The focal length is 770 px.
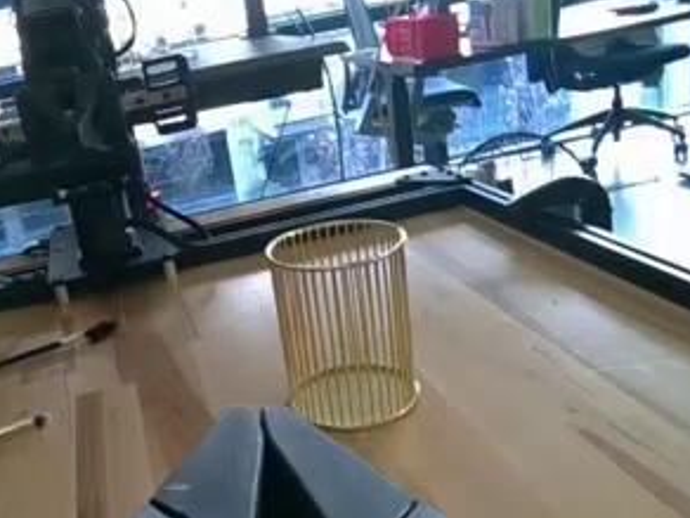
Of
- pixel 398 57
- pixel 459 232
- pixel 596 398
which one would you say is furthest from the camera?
pixel 398 57

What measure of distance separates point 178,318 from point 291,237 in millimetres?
196

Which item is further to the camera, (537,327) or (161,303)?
(161,303)

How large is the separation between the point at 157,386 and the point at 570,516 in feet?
0.897

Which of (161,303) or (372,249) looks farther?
(161,303)

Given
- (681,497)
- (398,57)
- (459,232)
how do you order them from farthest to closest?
(398,57)
(459,232)
(681,497)

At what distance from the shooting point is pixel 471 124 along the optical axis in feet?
12.089

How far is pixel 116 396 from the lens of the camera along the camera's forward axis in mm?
507

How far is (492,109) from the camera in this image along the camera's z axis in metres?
3.700

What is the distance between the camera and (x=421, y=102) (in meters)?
3.394

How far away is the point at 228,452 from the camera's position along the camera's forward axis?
0.086 meters

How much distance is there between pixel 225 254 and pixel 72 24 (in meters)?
0.287

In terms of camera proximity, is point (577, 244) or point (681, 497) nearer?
point (681, 497)

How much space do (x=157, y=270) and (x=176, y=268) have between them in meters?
0.020

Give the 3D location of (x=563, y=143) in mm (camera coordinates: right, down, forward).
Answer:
(964, -521, 3818)

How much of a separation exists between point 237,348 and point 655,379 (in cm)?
26.5

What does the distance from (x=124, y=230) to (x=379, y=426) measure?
37.8 centimetres

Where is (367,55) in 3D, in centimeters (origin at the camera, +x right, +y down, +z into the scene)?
(7.1, -81.0, 321.9)

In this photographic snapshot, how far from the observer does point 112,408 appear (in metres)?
0.493

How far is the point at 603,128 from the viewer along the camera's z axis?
151.09 inches

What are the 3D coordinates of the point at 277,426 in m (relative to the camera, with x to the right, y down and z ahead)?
(-0.009, 0.021, 0.096)

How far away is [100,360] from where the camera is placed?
1.848 feet

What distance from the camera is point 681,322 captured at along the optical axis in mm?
535
